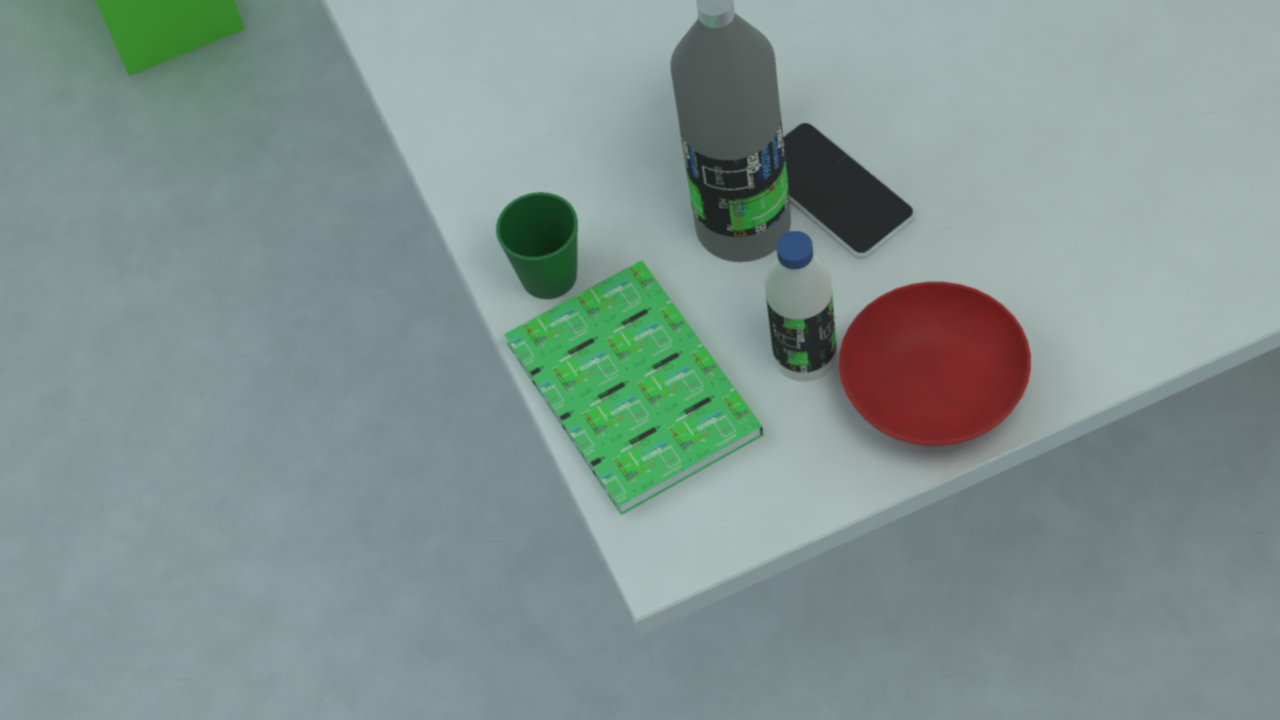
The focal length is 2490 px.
Question: I'd like to know the distance between the phone located at x=841, y=193 and the bottle located at x=800, y=310.
Answer: 0.22 metres

Question: Range to the cup located at x=541, y=243?
Answer: 2.27 metres

Question: I need the actual distance from the cup located at x=541, y=243 to the bowl located at x=935, y=363, not the on-screen one.
Answer: 0.38 metres

Question: Relative to the camera, is pixel x=1009, y=502 farther off than the bottle located at x=800, y=310?
Answer: yes

Question: I need to know which of the phone located at x=841, y=193 and pixel x=943, y=528 is farther from the camera.
Answer: pixel x=943, y=528

Question: please estimate depth for pixel x=924, y=359
Answer: 2.17 metres

Question: Quick one: depth of the bowl located at x=935, y=363?
Answer: 2.17 metres

